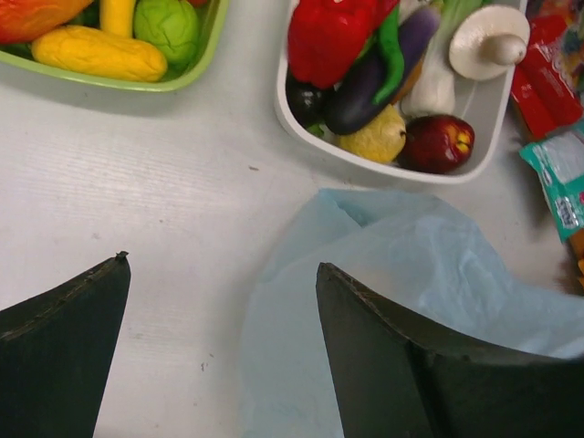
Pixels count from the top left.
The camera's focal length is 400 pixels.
Which side edge of the image is the red apple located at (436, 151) not close to, right or left?
=> Left
If the gripper's lateral error is its position minus the eggplant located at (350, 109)'s, with rightward positive in the camera view, is that error negative or positive?
=> Negative
